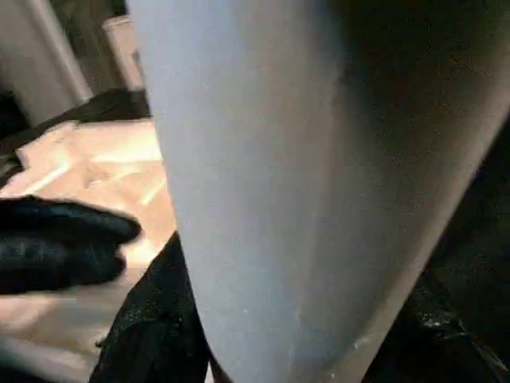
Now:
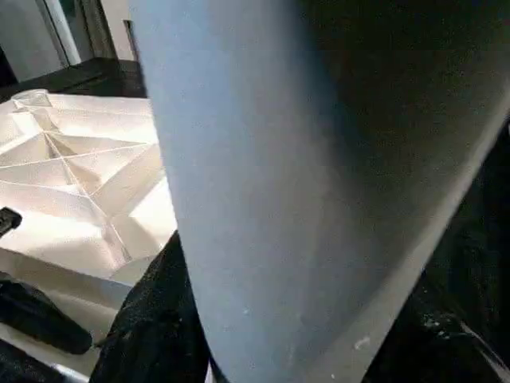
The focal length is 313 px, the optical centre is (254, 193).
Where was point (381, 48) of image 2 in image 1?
on the gripper
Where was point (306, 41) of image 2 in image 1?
out of view
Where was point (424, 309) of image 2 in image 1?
on the gripper
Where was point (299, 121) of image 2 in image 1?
out of view
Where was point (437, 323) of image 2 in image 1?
on the gripper
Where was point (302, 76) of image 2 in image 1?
out of view
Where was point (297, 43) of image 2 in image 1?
out of view
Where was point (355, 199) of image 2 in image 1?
out of view
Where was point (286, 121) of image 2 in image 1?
out of view
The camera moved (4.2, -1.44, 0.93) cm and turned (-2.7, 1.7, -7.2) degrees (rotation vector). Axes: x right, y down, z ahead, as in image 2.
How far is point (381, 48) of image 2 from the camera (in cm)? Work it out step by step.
In image 1: it moves with the camera, so can't triangulate
Depth by eye ~ 3.5 cm
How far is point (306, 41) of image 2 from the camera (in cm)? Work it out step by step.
In image 1: out of view, so can't triangulate
Depth by eye ~ 3.6 cm
